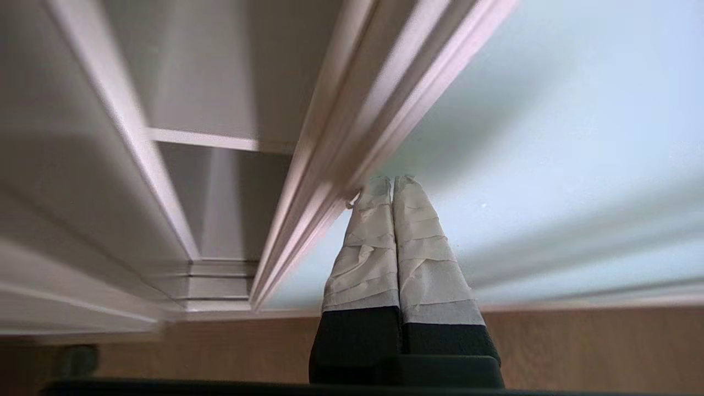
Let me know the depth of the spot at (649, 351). 39.8 in
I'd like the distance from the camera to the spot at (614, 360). 38.0 in
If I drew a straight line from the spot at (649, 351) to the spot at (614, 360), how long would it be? 5.5 in
